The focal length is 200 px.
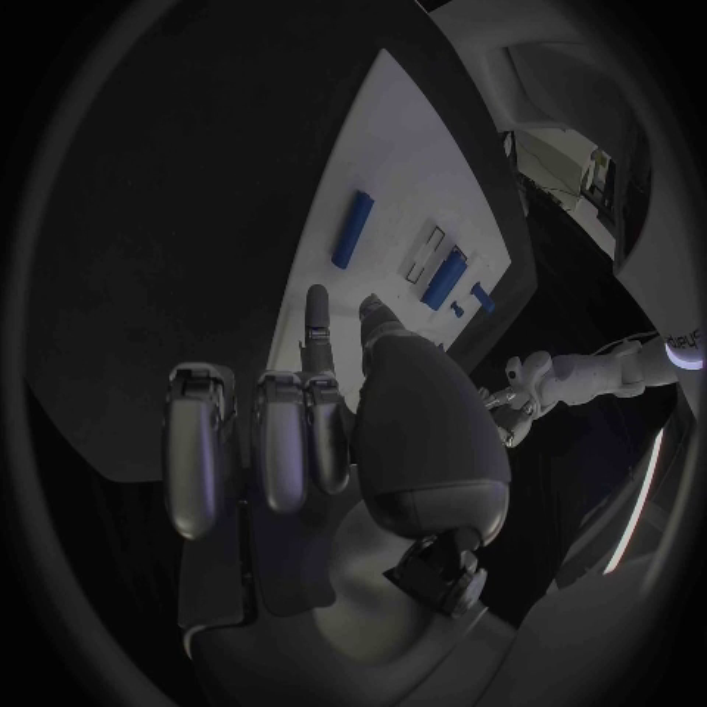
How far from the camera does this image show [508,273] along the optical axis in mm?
326

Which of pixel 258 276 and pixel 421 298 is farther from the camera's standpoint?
pixel 421 298

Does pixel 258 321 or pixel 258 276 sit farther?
pixel 258 321

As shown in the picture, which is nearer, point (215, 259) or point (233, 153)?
point (233, 153)

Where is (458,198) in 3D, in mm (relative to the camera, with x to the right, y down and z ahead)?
(116, -131, 165)

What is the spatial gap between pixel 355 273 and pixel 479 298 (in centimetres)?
22.4

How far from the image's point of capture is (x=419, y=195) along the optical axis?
0.149 metres

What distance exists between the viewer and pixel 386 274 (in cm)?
19.8

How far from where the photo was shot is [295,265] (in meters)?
0.151

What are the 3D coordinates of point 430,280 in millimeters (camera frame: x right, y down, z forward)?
(94, -67, 209)

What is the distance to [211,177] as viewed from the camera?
86 millimetres

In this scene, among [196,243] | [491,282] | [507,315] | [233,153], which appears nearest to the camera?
[233,153]

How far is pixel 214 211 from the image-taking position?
0.101 metres

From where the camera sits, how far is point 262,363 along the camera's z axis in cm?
20.9

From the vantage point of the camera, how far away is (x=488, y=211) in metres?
0.192

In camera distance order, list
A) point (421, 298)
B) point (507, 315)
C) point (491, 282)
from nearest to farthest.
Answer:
point (421, 298), point (491, 282), point (507, 315)

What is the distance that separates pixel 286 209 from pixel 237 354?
0.416 feet

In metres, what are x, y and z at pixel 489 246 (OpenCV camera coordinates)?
(0.215, -0.130, 0.239)

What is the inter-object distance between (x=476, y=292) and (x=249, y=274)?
31.6 cm

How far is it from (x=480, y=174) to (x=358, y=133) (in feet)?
0.498

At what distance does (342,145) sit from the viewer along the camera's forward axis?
10.4 centimetres

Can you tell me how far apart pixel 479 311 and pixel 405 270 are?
11.45 inches

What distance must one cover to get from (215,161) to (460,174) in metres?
0.209
